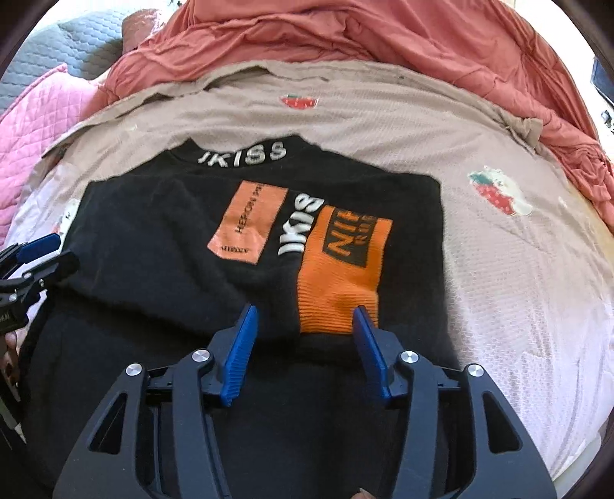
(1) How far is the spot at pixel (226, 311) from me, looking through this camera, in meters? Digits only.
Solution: 0.125
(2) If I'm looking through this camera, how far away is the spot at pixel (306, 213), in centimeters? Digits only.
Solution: 16.9
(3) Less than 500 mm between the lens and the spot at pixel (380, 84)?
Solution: yes
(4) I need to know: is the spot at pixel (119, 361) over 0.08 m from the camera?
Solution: yes
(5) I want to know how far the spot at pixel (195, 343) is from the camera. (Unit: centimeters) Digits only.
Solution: 12.4
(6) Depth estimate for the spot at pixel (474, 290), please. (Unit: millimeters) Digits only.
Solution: 146
